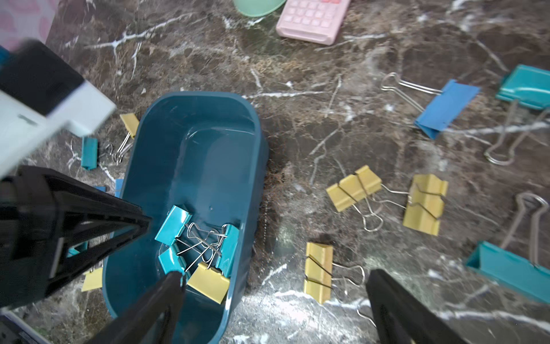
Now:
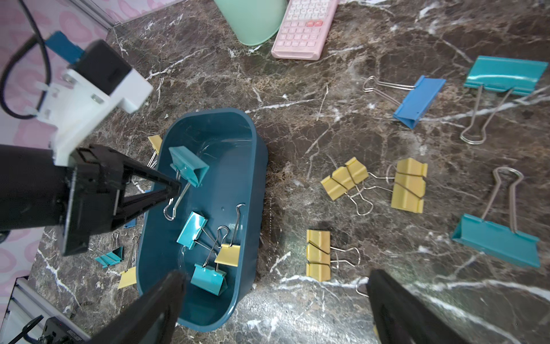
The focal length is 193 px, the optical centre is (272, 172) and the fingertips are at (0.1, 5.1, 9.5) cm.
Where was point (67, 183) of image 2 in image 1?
out of view
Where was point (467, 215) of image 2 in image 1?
[486, 243]
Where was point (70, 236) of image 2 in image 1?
out of view
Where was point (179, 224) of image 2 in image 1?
[158, 220]
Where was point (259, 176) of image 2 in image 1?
[259, 178]
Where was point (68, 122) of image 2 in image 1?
out of view
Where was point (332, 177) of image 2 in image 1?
[340, 185]
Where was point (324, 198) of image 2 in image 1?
[328, 208]
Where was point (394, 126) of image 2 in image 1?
[412, 134]
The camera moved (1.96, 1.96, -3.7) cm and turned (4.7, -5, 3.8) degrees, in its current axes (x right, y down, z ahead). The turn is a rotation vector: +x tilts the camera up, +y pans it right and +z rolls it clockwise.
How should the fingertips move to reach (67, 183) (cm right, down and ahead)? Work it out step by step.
In image 1: out of view, so can't triangulate
Depth: about 14.3 cm
Right of the camera = (x - centre x) * depth / focal length = (67 - 272) * 14.3 / 193 = -15.2 cm
Down from the camera = (y - centre y) * depth / focal length = (183 - 172) * 14.3 / 193 = 0.8 cm
Offset = (right, down, depth) - fingertips = (-15.2, 0.8, 14.3) - (0.1, 5.1, 9.5) = (-15.3, -4.3, 4.8) cm
Between the fingers? no
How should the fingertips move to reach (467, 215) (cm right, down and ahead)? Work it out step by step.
In image 1: (486, 243)
Lens distortion: small
Corrected for the turn = (486, 243) rotated by (-4.7, 5, -3.8) degrees = (542, 254)
Disparity in x = 542 - 467 = 75 px
Pixels from centre = 542 - 272 = 270 px
Depth = (focal length * move right - pixels from centre * move ahead) / disparity = (193 * 1.96 - 270 * (-3.7)) / 75 = (378.28 - (-999)) / 75 = 1377.28 / 75 = 18.4 cm
Right of the camera: about 18.7 cm
Down from the camera: about 3.8 cm
Offset = (right, down, depth) - fingertips = (18.7, 3.8, 18.4) - (0.1, 5.1, 9.5) = (18.6, -1.3, 8.9) cm
Between the fingers? no
